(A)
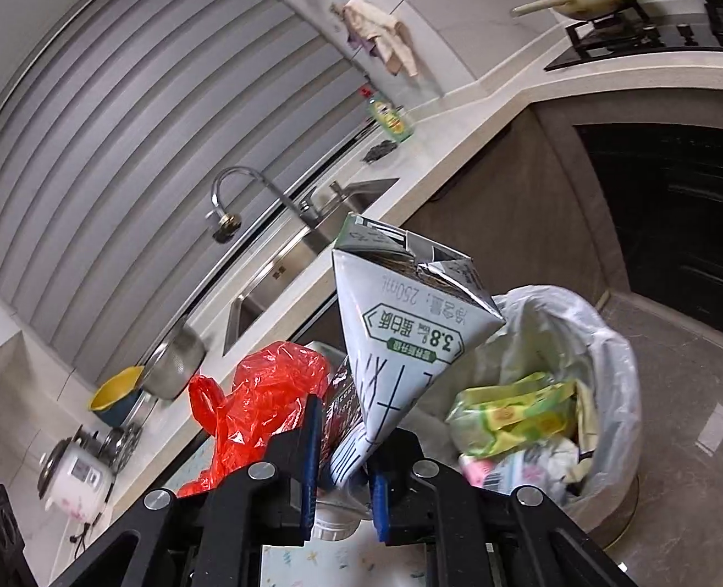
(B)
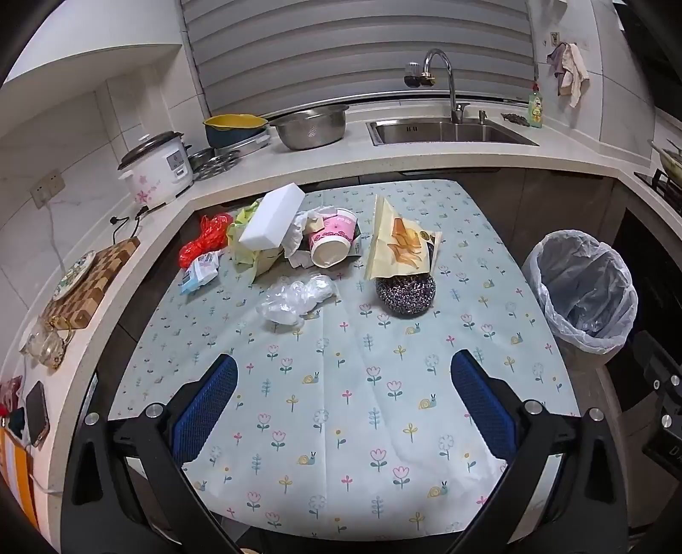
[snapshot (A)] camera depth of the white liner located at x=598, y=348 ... 23.9 centimeters
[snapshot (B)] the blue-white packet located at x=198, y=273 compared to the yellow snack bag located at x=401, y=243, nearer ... the yellow snack bag
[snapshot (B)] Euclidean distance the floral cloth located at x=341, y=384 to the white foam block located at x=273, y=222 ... 22.7 centimeters
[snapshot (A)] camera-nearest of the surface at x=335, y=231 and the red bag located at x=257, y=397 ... the red bag located at x=257, y=397
